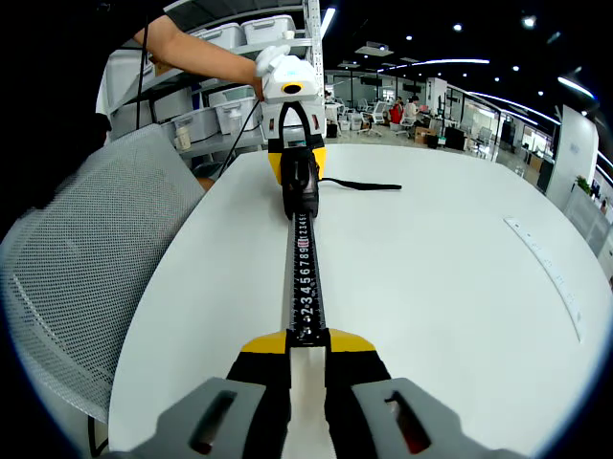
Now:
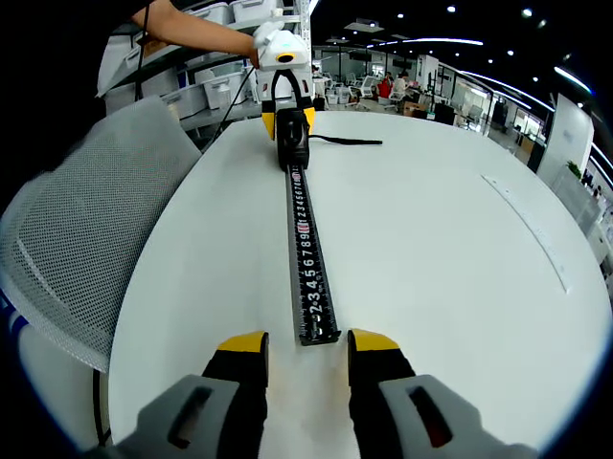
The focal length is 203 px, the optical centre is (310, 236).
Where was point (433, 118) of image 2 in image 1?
[444, 143]
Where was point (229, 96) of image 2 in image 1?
[240, 122]
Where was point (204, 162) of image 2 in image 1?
[208, 200]
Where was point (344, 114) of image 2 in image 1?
[356, 147]
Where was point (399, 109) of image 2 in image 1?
[411, 135]
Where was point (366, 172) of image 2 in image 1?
[379, 224]
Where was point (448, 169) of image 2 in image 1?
[466, 213]
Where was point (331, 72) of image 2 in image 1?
[344, 97]
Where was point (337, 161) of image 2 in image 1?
[348, 209]
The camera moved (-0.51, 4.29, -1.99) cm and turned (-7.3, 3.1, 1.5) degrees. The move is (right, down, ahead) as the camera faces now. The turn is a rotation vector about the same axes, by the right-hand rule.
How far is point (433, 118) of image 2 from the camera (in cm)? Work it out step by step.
Match in image 1: (444, 143)
Lens distortion: too large to triangulate
Depth by eye ≈ 325.7 cm
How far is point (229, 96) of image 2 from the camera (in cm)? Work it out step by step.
Match in image 1: (240, 122)
Lens distortion: too large to triangulate
Depth by eye ≈ 92.8 cm
